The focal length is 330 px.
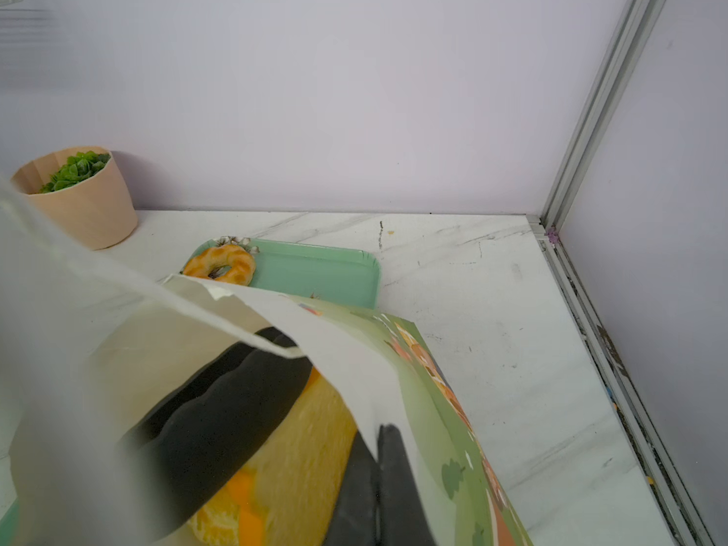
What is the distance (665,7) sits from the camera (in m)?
0.377

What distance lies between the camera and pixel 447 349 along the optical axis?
440 millimetres

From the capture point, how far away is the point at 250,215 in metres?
0.631

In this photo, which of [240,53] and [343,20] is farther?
[240,53]

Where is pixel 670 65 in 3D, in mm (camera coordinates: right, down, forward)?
(371, -235, 374)

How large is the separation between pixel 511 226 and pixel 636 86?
0.251 meters

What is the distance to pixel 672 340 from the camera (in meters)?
0.385

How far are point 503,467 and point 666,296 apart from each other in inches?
11.05

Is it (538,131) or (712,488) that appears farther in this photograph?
(538,131)

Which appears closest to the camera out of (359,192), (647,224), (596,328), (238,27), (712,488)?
(712,488)

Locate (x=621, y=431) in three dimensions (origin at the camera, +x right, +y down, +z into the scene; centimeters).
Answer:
(29.0, 16.5, 36.9)

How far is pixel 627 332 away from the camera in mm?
458

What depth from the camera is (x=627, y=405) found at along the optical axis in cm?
40.7

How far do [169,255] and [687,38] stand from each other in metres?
0.765

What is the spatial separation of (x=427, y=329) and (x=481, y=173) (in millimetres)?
302

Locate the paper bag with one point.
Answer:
(418, 394)

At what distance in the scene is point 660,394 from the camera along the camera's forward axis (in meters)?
0.404

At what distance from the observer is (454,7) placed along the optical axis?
423 millimetres
